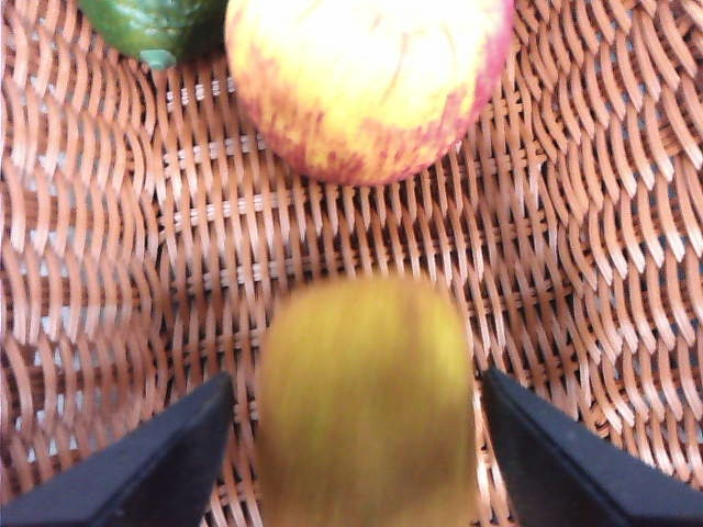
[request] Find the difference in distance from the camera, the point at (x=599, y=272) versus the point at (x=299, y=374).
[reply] around 4 centimeters
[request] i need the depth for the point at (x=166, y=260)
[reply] around 16 centimeters
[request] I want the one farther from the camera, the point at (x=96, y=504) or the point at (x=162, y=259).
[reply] the point at (x=162, y=259)
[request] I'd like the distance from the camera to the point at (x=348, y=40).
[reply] around 10 centimeters
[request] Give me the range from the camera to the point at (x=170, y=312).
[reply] around 16 centimeters
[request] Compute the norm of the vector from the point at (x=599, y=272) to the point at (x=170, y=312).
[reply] around 13 centimeters
